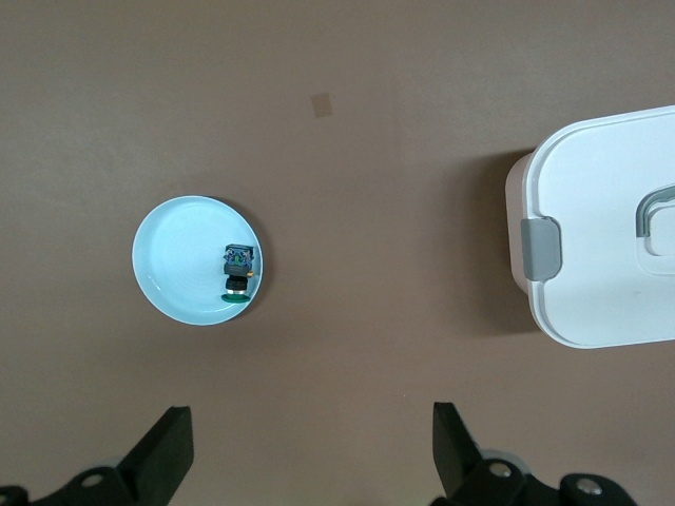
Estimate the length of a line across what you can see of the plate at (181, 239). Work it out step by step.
Real size ≈ 18.2 cm
Edge pixels: (197, 196), (197, 324)
Apparent size = 324 - 196 = 128 px
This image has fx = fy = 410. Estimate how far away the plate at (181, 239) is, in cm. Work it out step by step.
Depth = focal length × real size / apparent size = 410 × 18.2 / 128 = 58.3 cm
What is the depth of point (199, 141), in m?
0.56
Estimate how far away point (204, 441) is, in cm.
64.3
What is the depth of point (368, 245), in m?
0.57
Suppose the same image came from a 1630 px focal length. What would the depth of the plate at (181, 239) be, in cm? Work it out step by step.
Depth = focal length × real size / apparent size = 1630 × 18.2 / 128 = 231.8 cm
